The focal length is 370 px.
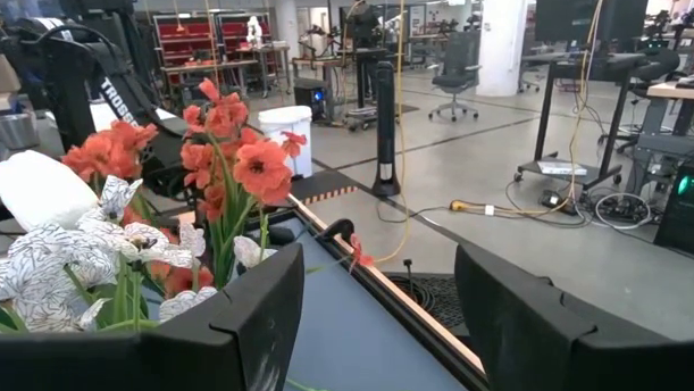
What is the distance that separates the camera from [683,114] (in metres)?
1.968

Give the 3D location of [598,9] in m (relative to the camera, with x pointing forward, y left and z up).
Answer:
(2.433, -1.675, 1.239)

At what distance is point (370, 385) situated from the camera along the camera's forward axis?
42.6 cm

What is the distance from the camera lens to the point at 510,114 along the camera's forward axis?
4.975m

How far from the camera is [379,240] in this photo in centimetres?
234.3

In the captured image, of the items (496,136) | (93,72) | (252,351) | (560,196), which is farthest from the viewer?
(496,136)

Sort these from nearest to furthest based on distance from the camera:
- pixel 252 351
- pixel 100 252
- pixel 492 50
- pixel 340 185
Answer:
pixel 252 351, pixel 100 252, pixel 340 185, pixel 492 50

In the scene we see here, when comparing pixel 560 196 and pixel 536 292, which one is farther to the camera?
pixel 560 196

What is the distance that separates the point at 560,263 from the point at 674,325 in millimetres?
537

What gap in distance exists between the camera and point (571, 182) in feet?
8.706

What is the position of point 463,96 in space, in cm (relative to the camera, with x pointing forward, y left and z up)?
(554.9, -176.9, 150.0)

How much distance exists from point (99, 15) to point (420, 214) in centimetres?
209.7

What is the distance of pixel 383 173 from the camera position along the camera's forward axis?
3.023 metres

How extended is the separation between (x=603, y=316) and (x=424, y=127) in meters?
4.809

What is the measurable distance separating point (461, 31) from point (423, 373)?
5.272 meters

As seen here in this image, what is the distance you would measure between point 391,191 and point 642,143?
1643 mm

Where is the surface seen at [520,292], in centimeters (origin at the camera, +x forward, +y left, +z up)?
(7.4, -3.5, -2.0)

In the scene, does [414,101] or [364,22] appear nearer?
[364,22]

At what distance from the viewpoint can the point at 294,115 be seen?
126.63 inches

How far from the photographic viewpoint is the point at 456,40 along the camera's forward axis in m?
4.853

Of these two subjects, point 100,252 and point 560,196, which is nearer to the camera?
point 100,252

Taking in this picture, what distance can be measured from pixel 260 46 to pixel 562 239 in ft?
13.990

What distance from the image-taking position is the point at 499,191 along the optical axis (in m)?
2.900
